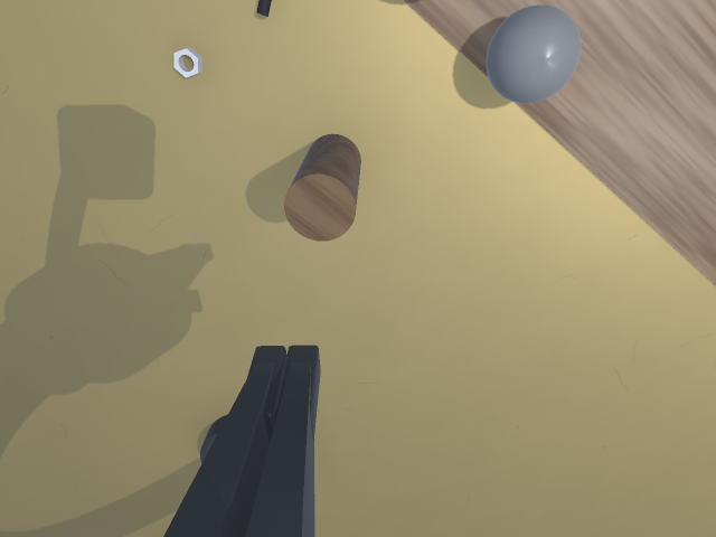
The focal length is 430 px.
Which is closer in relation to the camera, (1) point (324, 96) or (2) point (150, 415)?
(1) point (324, 96)

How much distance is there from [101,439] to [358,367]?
260 mm

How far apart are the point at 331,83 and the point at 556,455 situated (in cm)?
36.7

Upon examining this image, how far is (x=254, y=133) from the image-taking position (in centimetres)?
25.7

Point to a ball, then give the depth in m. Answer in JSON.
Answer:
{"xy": [533, 54], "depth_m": 0.192}

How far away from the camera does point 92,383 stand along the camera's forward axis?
369mm

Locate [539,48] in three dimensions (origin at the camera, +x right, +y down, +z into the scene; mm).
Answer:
(80, -97, 191)

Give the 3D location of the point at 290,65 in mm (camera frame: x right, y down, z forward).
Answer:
(-37, -111, 238)

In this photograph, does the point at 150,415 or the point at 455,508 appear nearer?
the point at 150,415

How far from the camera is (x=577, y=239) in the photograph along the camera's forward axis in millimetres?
284

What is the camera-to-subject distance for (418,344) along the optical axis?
0.333 meters

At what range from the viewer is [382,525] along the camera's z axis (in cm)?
45.9

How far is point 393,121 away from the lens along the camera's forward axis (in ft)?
0.822

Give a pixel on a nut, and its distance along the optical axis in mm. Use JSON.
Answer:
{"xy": [180, 62], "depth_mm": 236}

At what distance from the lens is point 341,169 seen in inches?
8.11

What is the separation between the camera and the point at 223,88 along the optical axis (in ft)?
0.805

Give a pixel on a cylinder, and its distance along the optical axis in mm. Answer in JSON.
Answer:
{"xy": [324, 189], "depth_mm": 194}

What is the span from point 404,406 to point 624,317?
182 mm

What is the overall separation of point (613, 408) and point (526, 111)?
0.862ft

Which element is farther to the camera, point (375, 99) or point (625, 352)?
point (625, 352)
